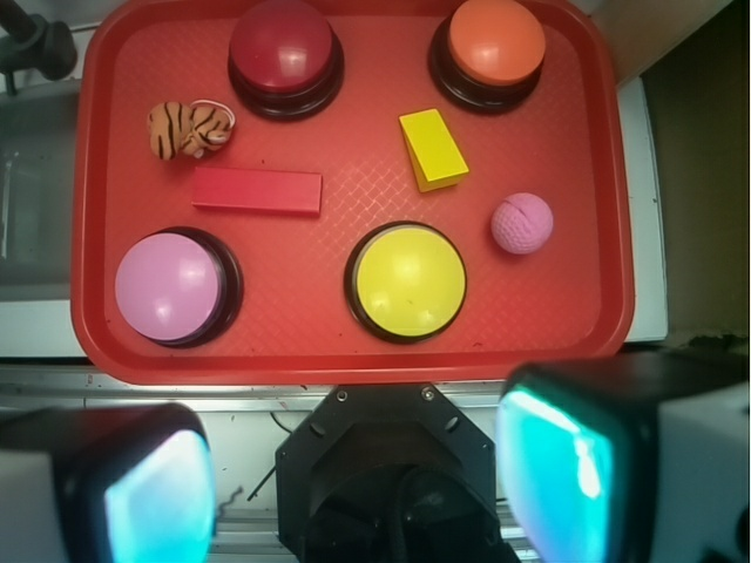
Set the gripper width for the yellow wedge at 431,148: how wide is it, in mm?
33 mm

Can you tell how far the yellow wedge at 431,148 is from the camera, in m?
0.275 m

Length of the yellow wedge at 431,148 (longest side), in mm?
62 mm

